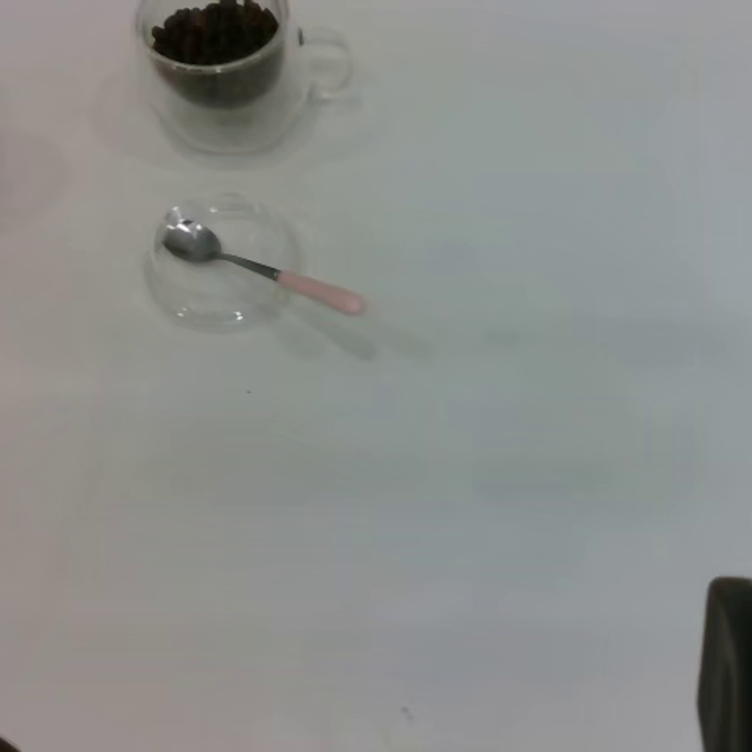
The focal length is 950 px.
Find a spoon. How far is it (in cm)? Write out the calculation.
Position in the image: (188, 238)
Edges: (165, 229), (353, 314)
Size in the image = √((353 - 165)² + (314 - 229)²) = 206 px
True size ≈ 12.4 cm
Depth = focal length × true size / size in the image = 950 × 12.4 / 206 = 57.2 cm
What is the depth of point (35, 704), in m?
0.434
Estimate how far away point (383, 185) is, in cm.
58.0
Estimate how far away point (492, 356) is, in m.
0.526
